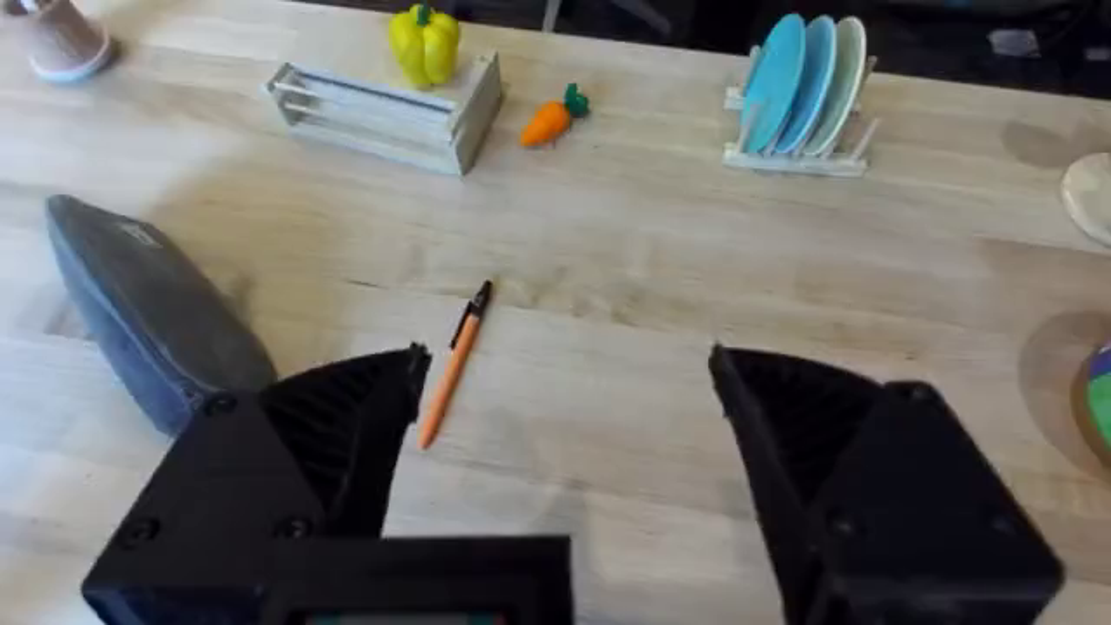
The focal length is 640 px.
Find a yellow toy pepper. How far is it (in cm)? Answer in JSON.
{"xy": [422, 28], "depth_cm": 52.1}
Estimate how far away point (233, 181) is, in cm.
59.4
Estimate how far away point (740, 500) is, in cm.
46.7
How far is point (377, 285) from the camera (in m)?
0.55
